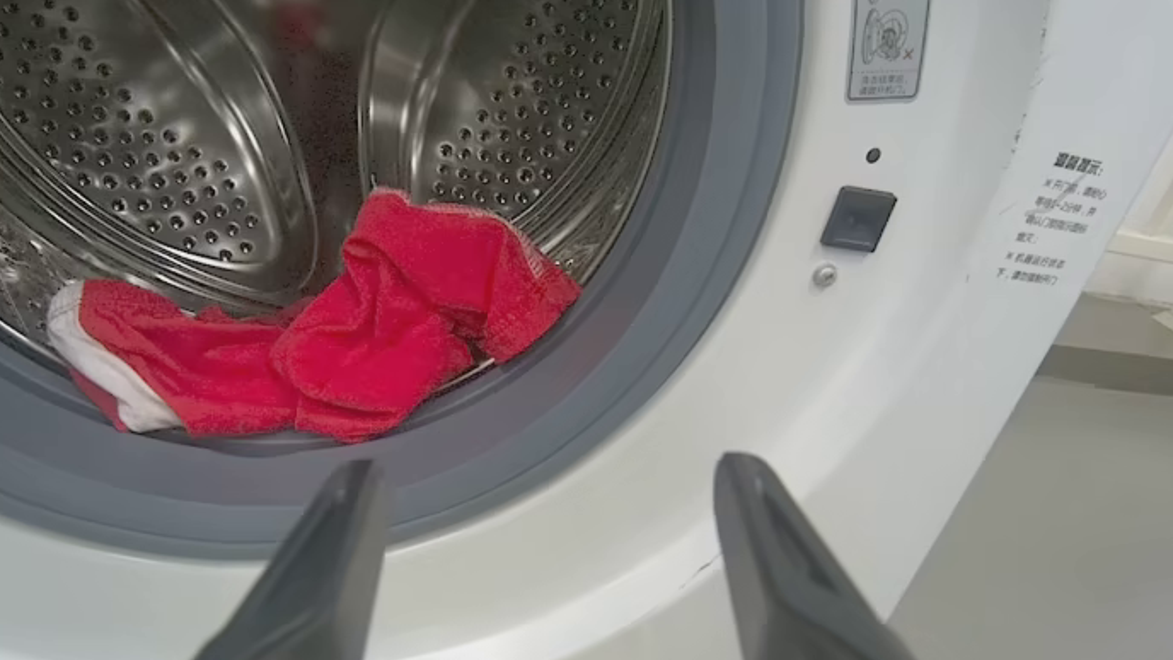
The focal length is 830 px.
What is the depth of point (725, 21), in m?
0.23
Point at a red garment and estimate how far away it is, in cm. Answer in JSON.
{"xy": [447, 285], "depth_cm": 34.6}
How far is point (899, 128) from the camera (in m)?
0.27
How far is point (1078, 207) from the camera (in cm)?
27.4
